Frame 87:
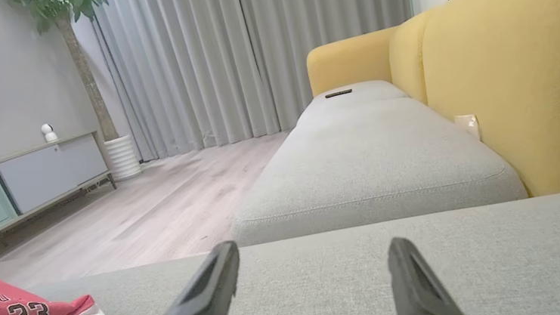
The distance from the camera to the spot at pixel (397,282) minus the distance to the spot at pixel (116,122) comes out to -3.93 m.
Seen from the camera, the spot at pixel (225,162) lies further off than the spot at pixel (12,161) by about 0.83 m.
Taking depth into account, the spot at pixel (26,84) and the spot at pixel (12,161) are 1.02 m apart.
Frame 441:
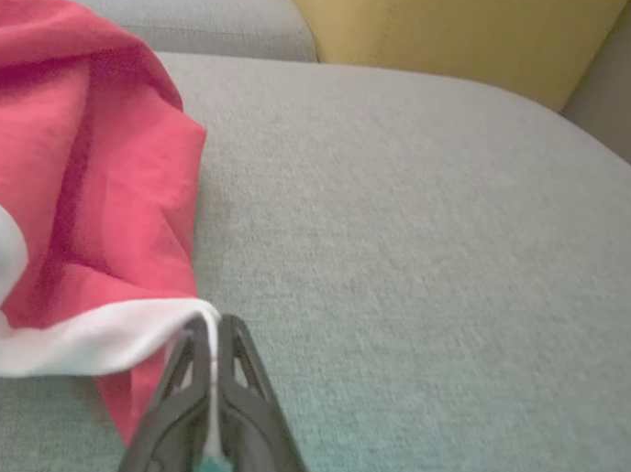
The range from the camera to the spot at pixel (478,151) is 0.31 m.
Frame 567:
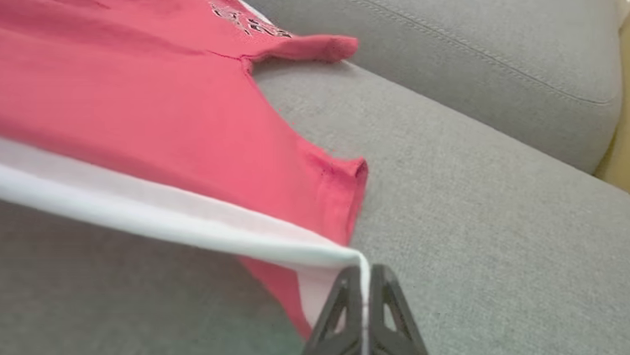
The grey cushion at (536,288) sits 0.19 m from the camera.
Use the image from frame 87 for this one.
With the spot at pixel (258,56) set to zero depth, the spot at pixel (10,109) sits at -1.00 m.
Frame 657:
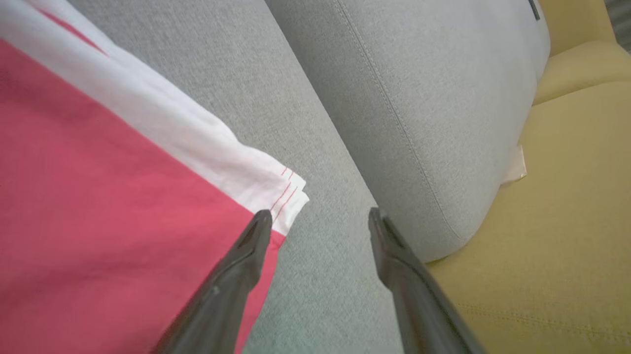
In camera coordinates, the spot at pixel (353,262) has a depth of 0.19 m.
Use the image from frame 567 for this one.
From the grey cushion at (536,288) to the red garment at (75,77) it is 0.24 m.
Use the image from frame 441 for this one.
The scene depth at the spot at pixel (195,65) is 0.33 m.
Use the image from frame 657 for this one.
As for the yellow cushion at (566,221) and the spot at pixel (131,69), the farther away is the yellow cushion at (566,221).
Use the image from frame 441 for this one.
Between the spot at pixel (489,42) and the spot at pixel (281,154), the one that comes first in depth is the spot at pixel (281,154).
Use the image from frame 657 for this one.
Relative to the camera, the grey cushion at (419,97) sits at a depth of 0.36 m.
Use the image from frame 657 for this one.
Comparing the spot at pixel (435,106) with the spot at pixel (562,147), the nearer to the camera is the spot at pixel (435,106).
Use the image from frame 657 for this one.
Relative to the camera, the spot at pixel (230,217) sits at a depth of 0.13 m.
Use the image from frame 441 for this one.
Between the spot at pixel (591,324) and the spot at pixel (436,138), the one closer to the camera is the spot at pixel (591,324).
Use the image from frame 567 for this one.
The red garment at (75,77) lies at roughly 0.20 m from the camera.
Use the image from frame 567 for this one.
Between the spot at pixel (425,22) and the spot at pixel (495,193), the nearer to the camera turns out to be the spot at pixel (495,193).
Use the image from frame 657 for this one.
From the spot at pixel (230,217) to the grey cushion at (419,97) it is 0.34 m.
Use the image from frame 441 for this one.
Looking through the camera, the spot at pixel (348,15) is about 0.62 m away.
